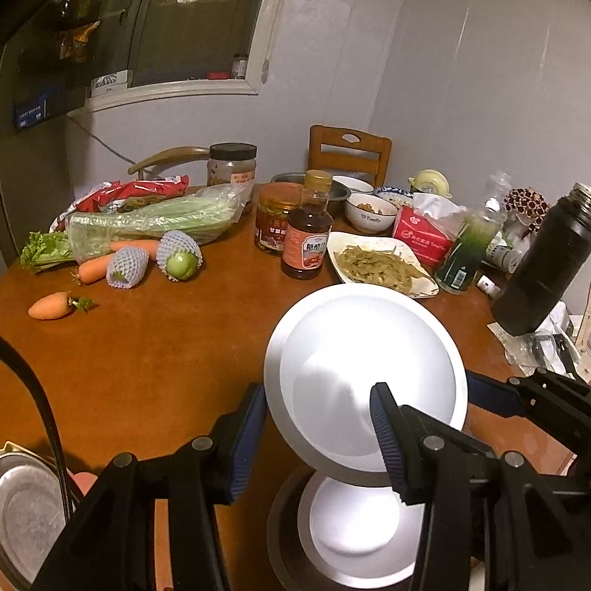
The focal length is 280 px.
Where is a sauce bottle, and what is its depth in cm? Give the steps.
Position in the image: (309, 222)
Edge pixels: (287, 219), (330, 230)
Apparent size = √((330 − 287)² + (230 − 219)²) = 44 px
True size ≈ 5.8 cm
Distance = focal length × true size ÷ apparent size = 280 × 5.8 ÷ 44 = 36.9 cm
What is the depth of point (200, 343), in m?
0.289
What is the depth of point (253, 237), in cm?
46.4
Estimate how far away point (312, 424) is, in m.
0.148
